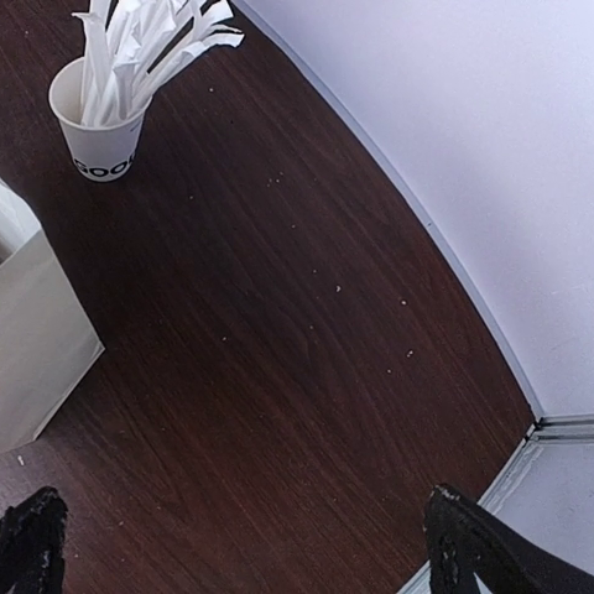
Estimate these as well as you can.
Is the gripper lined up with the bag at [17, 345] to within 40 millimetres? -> No.
